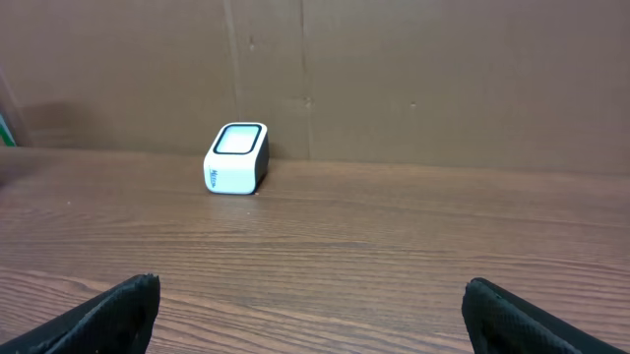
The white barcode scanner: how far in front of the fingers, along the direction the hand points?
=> around 40.9 centimetres
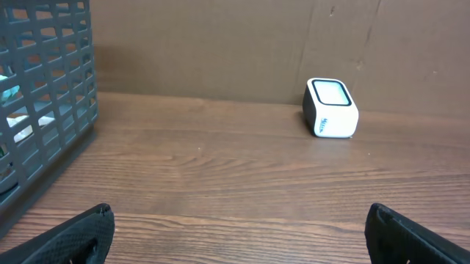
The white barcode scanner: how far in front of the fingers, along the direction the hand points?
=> around 36.8 centimetres
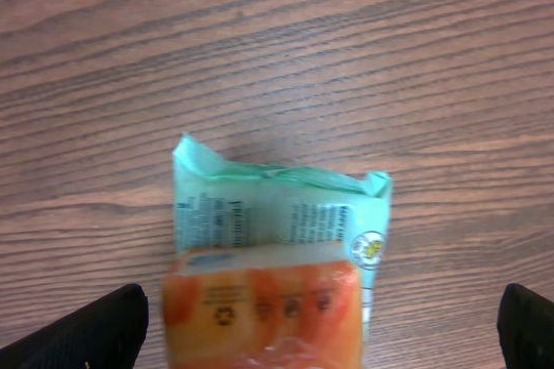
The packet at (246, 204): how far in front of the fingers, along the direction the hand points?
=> around 2.2 centimetres
